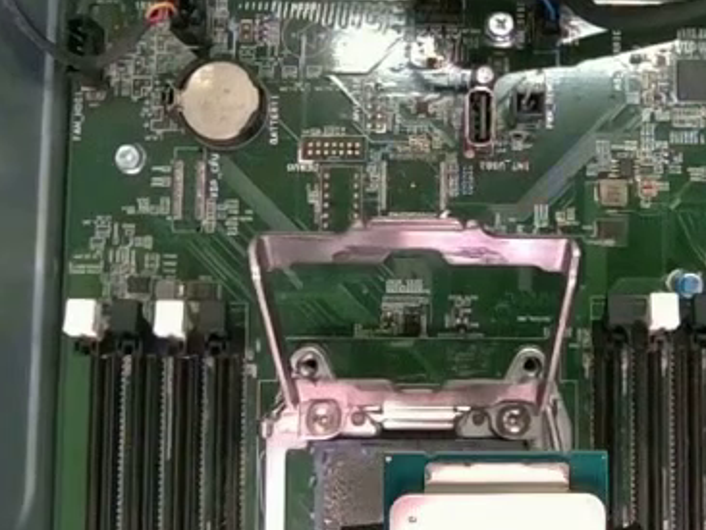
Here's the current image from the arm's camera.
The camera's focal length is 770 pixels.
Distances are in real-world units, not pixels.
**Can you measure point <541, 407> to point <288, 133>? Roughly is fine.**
4 inches

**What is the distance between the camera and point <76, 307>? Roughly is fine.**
7 inches

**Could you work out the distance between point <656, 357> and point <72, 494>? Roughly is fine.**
6 inches

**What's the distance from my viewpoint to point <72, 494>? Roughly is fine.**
8 inches

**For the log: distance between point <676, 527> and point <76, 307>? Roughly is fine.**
6 inches

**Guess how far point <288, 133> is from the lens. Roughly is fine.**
8 inches

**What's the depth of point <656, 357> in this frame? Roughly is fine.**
7 inches

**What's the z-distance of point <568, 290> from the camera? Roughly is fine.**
7 inches

